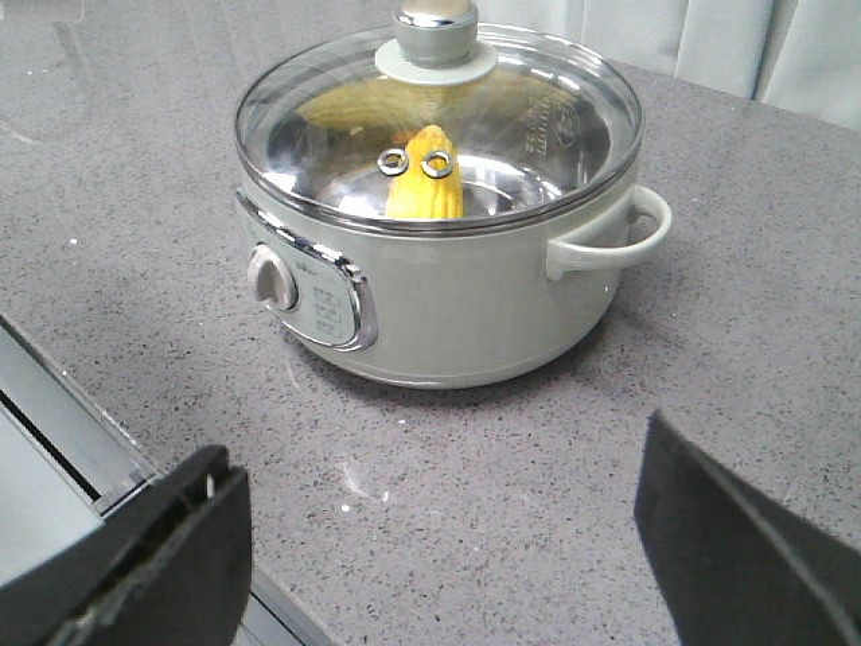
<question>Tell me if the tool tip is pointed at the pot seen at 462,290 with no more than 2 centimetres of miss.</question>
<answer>No</answer>
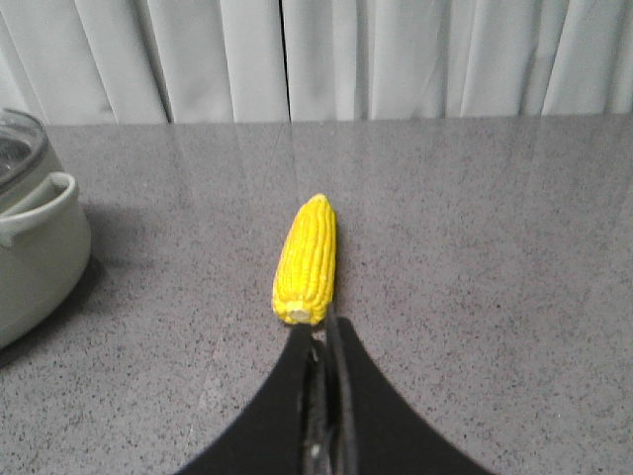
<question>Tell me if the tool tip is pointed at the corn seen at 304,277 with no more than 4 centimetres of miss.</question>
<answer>No</answer>
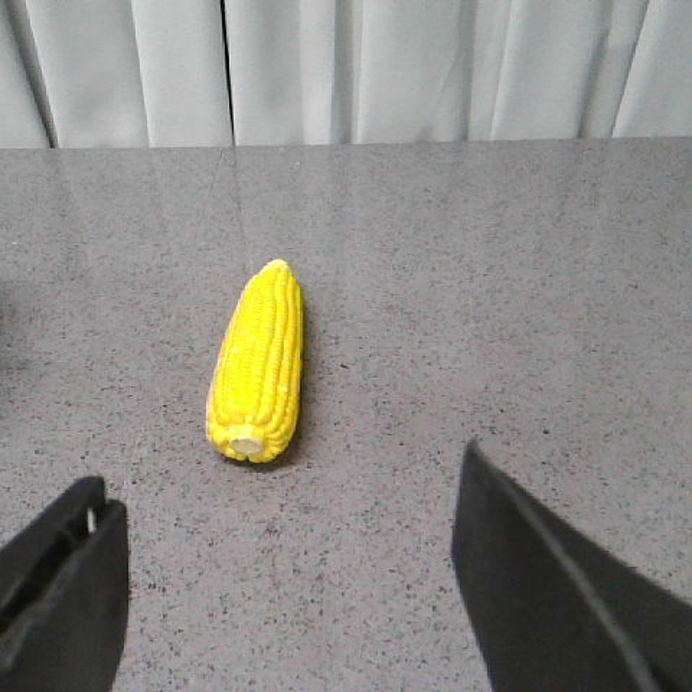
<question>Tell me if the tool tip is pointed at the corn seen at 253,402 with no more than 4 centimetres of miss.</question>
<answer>No</answer>
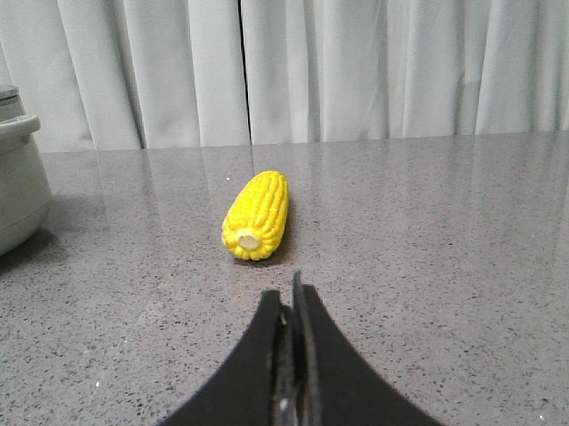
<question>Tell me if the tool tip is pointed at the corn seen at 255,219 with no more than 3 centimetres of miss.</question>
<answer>No</answer>
